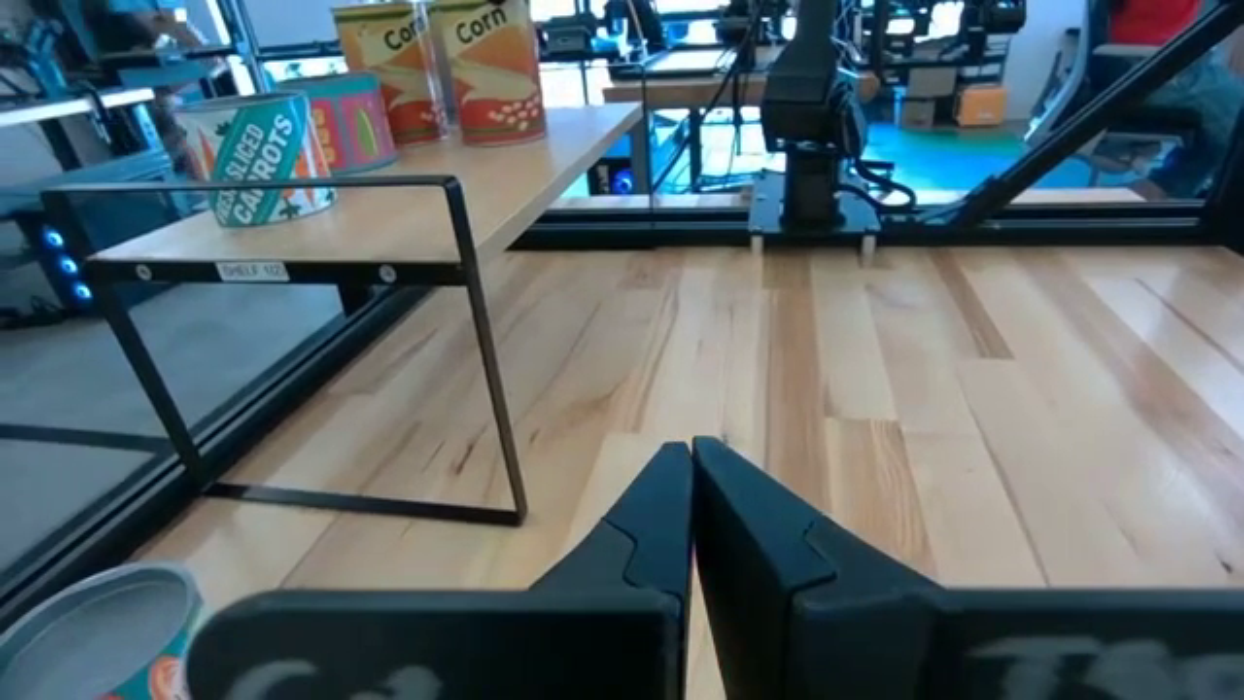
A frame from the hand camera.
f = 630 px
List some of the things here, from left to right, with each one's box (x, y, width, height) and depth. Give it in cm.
1. pink and teal can: [0, 564, 204, 136]; 23.4 cm
2. wooden shelf: [95, 103, 546, 159]; 35.9 cm
3. pink and teal can: [175, 91, 161, 137]; 32.4 cm
4. pink and teal can: [278, 72, 119, 103]; 41.1 cm
5. orange box: [954, 86, 53, 40]; 307.4 cm

